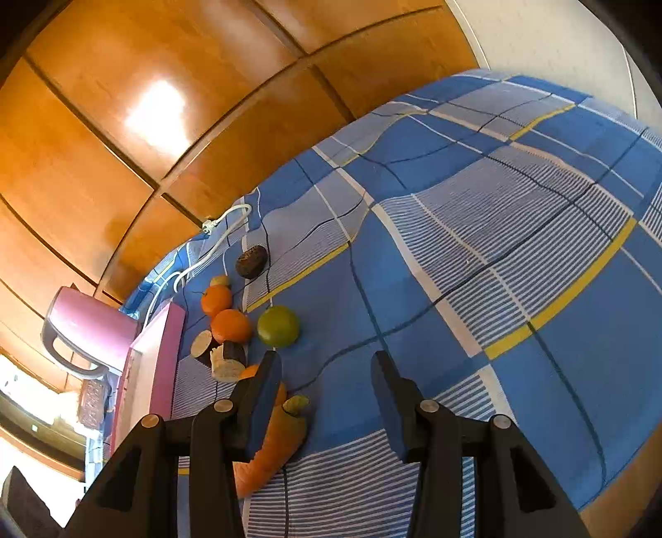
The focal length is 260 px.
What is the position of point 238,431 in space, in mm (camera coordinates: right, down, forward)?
(-27, 44, 67)

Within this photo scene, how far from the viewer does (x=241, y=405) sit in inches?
3.03

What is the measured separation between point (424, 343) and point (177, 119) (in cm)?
53.0

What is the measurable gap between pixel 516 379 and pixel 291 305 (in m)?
0.18

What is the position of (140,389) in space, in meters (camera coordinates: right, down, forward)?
(-0.313, 0.170, 0.323)

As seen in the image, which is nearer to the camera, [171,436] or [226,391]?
[171,436]

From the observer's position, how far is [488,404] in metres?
0.09

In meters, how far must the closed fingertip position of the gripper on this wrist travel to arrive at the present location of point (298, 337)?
0.07

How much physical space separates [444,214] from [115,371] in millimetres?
660

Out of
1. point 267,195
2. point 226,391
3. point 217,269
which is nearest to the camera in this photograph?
point 226,391

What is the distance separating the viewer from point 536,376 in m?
0.09

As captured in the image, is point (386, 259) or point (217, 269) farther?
point (217, 269)

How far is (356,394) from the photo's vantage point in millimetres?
138

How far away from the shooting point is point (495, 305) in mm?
117

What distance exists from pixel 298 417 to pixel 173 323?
0.895 feet

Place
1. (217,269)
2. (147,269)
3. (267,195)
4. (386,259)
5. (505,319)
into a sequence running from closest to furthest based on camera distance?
(505,319) → (386,259) → (217,269) → (267,195) → (147,269)

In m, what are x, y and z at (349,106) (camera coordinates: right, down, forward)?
(0.048, -0.360, 0.409)

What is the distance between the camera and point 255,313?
0.829 ft

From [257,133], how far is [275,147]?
48 mm

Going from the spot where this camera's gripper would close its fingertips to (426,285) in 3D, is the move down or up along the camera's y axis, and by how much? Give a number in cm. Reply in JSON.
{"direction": "up", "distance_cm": 3.8}

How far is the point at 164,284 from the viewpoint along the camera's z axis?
50.7 cm

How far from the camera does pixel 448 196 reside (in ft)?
0.61

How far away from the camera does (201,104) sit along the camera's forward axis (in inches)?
13.37

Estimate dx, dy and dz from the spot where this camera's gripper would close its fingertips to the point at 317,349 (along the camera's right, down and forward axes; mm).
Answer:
(-7, 7, 49)

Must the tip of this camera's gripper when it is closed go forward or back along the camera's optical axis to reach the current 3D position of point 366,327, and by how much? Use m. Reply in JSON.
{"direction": "forward", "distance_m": 0.030}

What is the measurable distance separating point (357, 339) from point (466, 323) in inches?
2.66

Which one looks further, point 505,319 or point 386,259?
point 386,259
